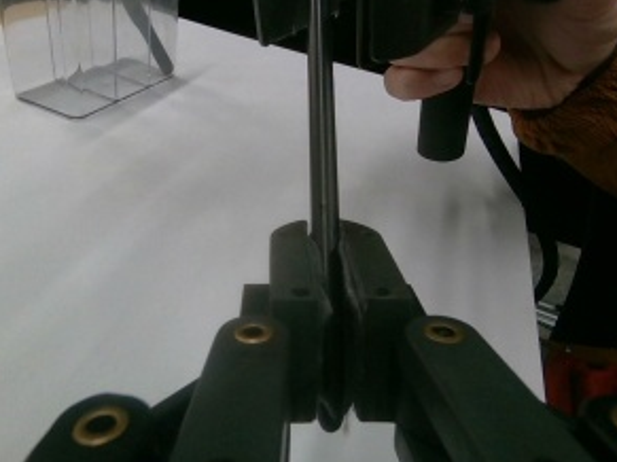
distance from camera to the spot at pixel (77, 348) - 17.7 cm.
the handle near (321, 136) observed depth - 11.0 cm.
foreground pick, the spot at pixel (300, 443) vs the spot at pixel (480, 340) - The spot at pixel (480, 340).
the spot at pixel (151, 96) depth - 36.6 cm.
